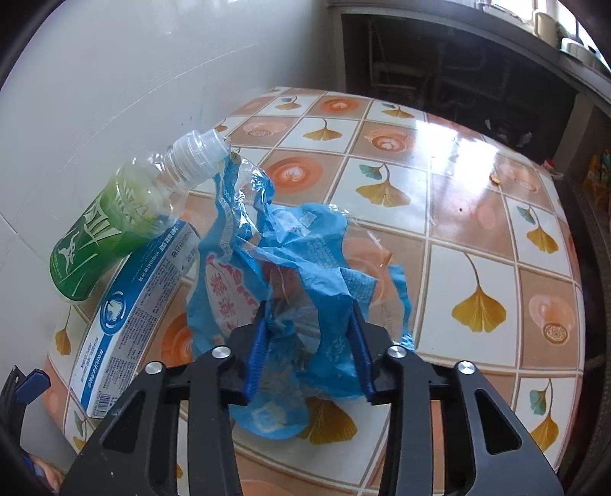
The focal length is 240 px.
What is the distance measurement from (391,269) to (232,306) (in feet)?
0.39

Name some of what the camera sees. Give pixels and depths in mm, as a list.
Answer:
- green bottle (115, 225): 132 mm
- long blue-and-white box (130, 317): 138 mm
- tiled tabletop (477, 214): 194 mm
- crumpled blue wrapper (290, 260): 112 mm

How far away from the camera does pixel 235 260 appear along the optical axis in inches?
4.60

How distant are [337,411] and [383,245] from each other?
13.2 centimetres

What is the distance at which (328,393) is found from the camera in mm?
118

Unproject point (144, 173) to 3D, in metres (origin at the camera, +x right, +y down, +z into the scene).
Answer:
(-0.121, -0.056, 0.131)

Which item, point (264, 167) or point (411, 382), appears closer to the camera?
point (411, 382)

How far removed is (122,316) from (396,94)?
149.6cm

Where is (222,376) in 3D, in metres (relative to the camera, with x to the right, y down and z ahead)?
(-0.031, 0.042, 0.068)

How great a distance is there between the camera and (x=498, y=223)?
0.18 m

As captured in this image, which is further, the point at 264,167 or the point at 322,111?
the point at 322,111

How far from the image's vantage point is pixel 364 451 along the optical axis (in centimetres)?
10.5

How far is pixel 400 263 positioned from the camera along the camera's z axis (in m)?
0.18

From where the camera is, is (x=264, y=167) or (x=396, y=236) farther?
(x=264, y=167)

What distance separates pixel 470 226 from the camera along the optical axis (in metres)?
0.19

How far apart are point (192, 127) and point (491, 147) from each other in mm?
514

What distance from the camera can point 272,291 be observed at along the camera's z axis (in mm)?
111

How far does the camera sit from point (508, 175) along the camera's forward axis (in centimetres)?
22.1
